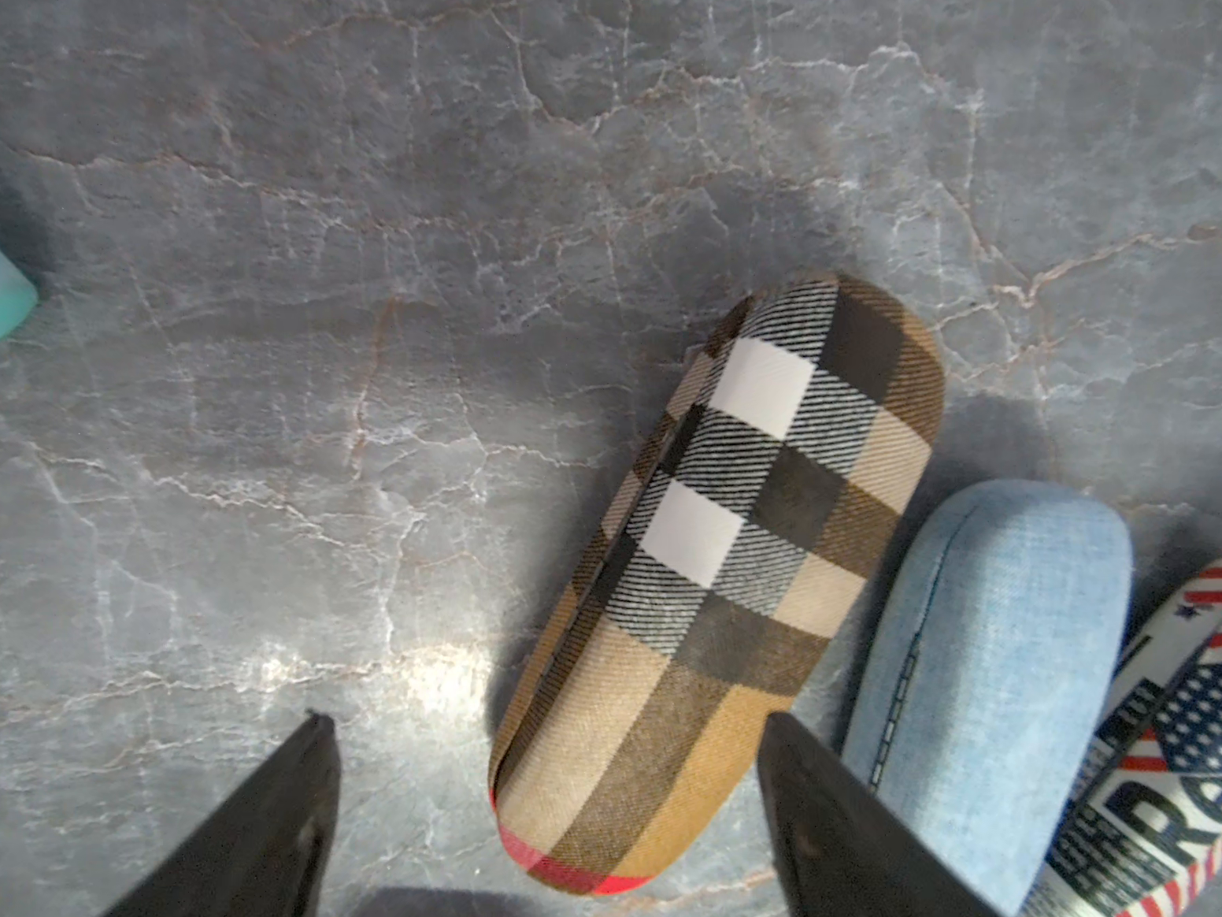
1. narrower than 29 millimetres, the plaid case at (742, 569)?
No
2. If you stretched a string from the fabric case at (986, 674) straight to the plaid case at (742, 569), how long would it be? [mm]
79 millimetres
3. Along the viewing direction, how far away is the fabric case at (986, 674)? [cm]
13 centimetres
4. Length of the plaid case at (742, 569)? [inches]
6 inches
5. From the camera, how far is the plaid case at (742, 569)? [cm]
11 centimetres
